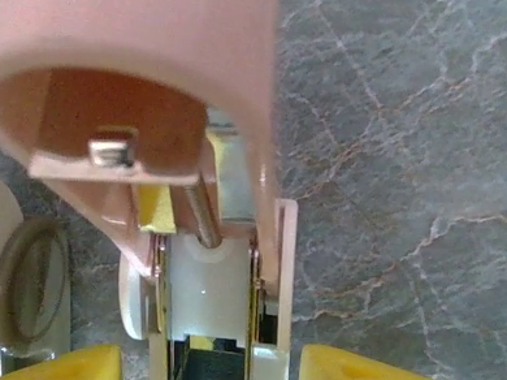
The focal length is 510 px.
Input: Figure out if the end effector must move up or down in its own image frame to point at the stapler at 206,301.
Output: up
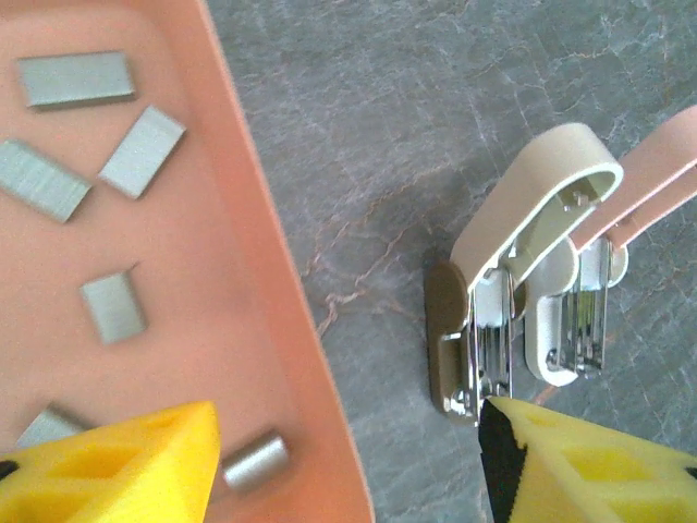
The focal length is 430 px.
Input: Figure out if the end effector must move up or down in its own image frame to point at the staples at 143,153.
Output: up
